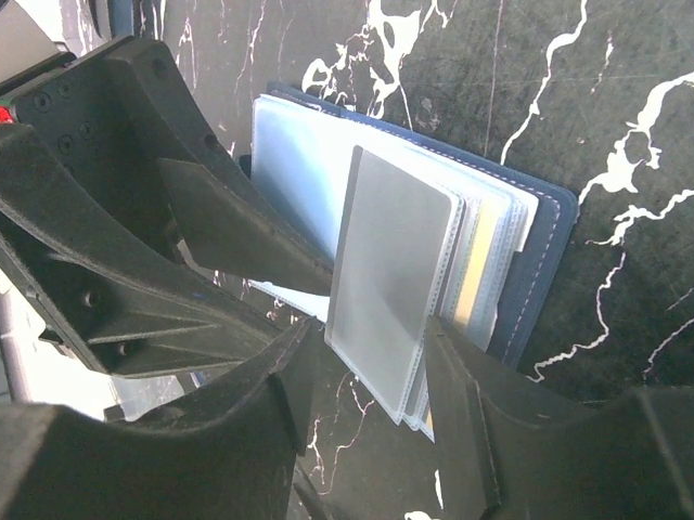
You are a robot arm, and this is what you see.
For the dull pale card at pixel (x=388, y=265) and the table at pixel (x=676, y=130), which is farther from the camera? Tell me briefly.
Answer:
Looks like the dull pale card.
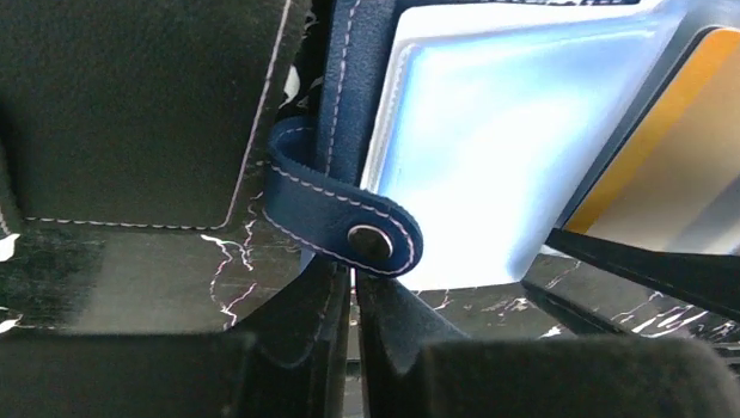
For the spot at pixel (x=684, y=31) and the black pouch at pixel (x=78, y=50), which is farther from the camera? Tell me briefly.
Answer:
Looks like the spot at pixel (x=684, y=31).
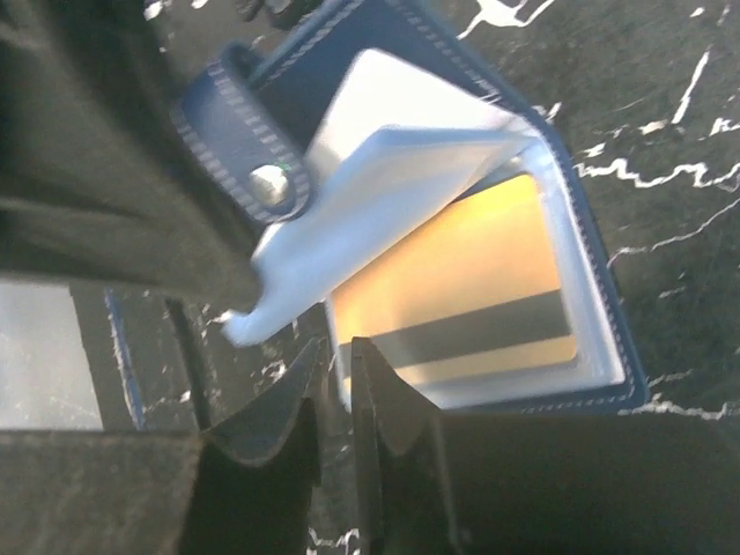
For the orange card at pixel (x=457, y=260) and the table at pixel (x=734, y=231), which is farther from the camera? Tell me briefly.
Answer:
Looks like the orange card.
